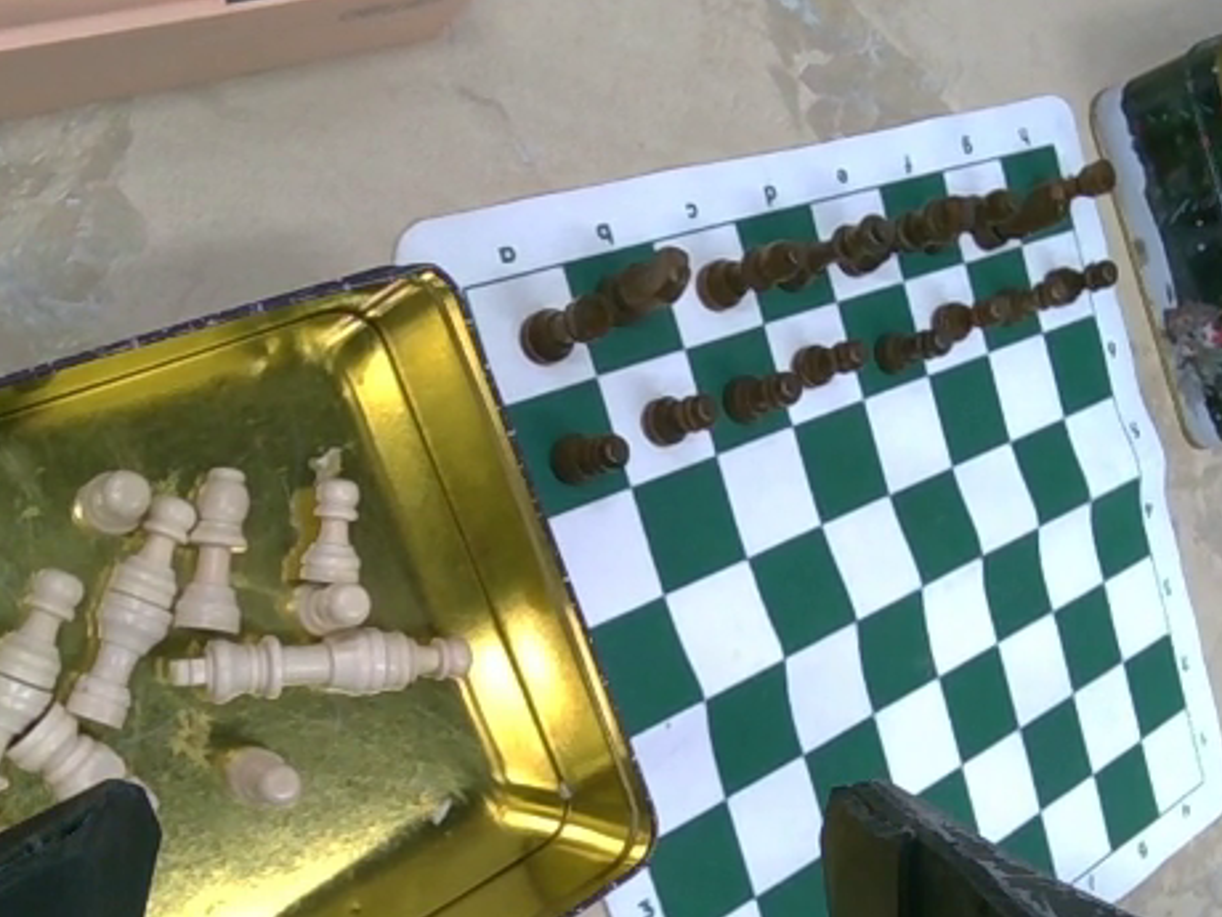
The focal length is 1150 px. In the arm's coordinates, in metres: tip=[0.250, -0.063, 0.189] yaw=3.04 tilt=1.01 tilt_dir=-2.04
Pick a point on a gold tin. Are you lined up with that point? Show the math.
Gold tin: pixel (344, 902)
Where the gripper would land if it went straight down: (200, 755)
Error right in the picture ≈ 0.041 m
Error up in the picture ≈ -0.042 m
Picture right, in the arm's axes = (cos(yaw), sin(yaw)) = (cos(3.04), sin(3.04)) = (-0.995, 0.101)
Picture up, in the arm's axes = (-sin(yaw), cos(yaw)) = (-0.101, -0.995)
Move = error right × picture right + error up × picture up = 0.041 × (-0.995, 0.101) + (-0.042) × (-0.101, -0.995) = (-0.037, 0.046) m
Goal = tip + move = (0.250, -0.063) + (-0.037, 0.046) = (0.213, -0.017) m
Distance to move = √((-0.037)² + 0.046²) = 0.059 m
Lined up (within 0.02 m)? 0.059 ≥ 0.02, so no
